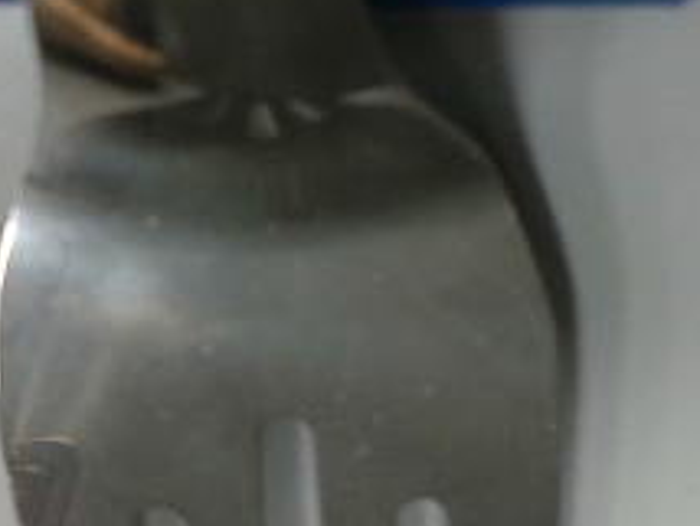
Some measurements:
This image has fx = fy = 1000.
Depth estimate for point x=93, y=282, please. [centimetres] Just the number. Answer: 7.9
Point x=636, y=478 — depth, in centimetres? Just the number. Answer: 8.5
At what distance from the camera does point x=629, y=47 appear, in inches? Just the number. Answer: 2.8
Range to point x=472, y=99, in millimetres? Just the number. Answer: 73
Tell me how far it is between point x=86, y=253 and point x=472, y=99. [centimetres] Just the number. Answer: 3.1
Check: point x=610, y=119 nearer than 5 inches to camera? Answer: Yes.
